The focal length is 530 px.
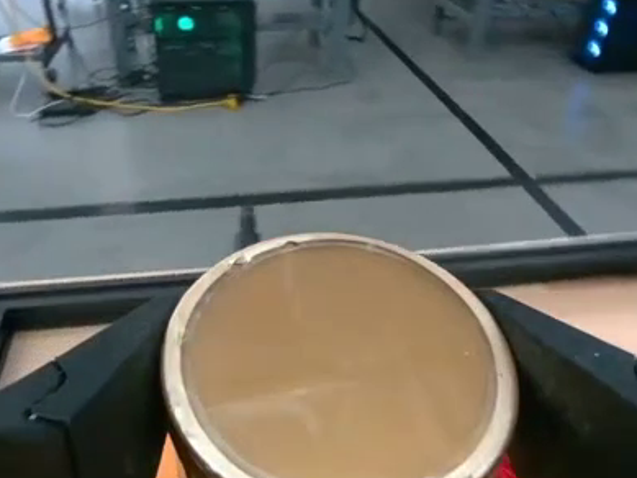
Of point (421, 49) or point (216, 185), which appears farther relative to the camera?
point (421, 49)

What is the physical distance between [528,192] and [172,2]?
1.820 metres

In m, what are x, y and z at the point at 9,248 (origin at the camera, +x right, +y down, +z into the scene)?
(-1.071, 0.032, 1.758)

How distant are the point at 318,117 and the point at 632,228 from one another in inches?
56.69

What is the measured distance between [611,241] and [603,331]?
8.7cm

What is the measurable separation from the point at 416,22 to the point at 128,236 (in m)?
3.123

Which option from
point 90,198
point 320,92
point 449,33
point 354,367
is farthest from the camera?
point 449,33

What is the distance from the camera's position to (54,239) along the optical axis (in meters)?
1.806

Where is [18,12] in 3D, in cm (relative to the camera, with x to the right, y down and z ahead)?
(-185.4, -140.3, 310.6)

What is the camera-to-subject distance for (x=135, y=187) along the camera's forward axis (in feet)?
6.806

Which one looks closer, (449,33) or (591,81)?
(591,81)

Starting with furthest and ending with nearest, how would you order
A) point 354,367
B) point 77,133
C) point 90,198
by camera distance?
point 77,133, point 90,198, point 354,367

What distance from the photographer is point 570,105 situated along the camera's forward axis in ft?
9.649

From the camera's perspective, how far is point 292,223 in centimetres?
190.6

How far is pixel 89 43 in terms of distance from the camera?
319.1 cm

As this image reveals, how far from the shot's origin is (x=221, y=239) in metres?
1.867

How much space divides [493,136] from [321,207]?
1.073 m

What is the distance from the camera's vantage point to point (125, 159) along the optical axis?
2.254 meters

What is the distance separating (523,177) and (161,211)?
149.3 cm

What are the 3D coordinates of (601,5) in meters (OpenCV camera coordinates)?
(1.665, -1.378, 3.182)

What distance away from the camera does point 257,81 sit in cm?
297.0

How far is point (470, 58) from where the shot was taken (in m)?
3.470

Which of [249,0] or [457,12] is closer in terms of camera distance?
[249,0]
